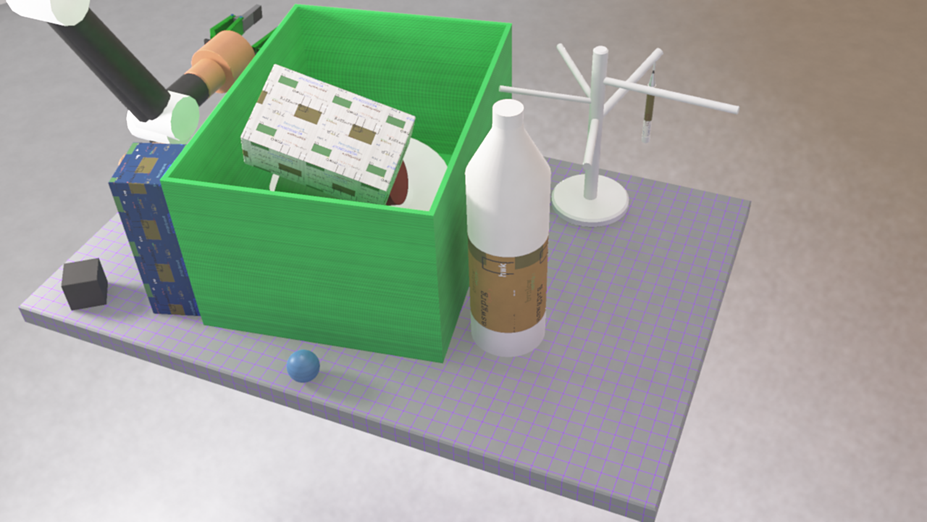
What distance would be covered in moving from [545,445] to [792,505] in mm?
873

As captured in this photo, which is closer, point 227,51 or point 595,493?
point 595,493

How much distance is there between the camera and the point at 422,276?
1.026m

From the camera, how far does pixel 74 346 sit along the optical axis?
204.3cm

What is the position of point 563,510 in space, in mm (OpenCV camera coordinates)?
(178, 441, 1710)

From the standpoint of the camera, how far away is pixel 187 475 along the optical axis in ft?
5.869

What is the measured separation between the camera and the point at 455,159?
103.5 centimetres

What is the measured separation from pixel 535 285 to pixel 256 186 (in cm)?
41.7

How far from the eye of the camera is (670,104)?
2656 millimetres

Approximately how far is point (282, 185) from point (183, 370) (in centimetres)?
26.1

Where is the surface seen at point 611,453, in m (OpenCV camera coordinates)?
(0.155, 0.201, 1.012)

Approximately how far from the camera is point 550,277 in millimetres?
1214

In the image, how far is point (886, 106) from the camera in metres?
2.616

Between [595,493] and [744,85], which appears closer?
[595,493]

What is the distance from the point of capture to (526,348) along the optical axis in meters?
1.114

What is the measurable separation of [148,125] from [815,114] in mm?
1914

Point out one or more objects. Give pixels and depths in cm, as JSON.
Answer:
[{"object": "box", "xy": [326, 138], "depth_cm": 102.7}, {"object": "ball", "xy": [303, 366], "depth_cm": 107.2}]
